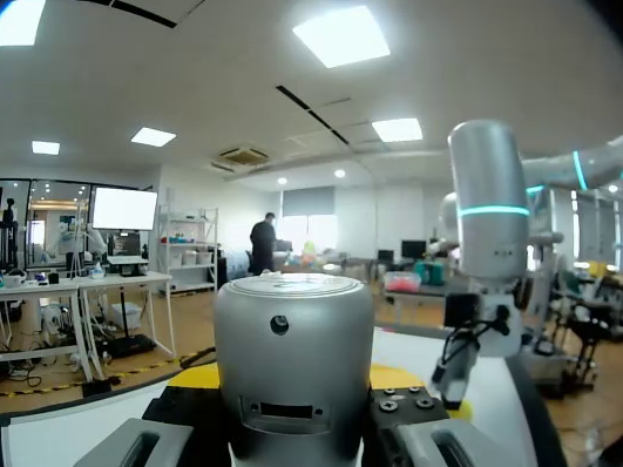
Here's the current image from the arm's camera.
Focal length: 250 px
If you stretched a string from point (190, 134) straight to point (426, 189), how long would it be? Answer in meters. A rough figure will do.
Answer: 4.52
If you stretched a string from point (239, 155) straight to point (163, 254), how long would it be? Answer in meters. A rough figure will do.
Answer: 2.33
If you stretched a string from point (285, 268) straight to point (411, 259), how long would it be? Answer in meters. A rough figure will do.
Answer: 3.22
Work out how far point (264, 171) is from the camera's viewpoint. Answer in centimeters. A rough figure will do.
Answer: 497
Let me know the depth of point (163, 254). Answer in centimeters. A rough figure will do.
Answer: 409
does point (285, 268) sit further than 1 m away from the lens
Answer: yes
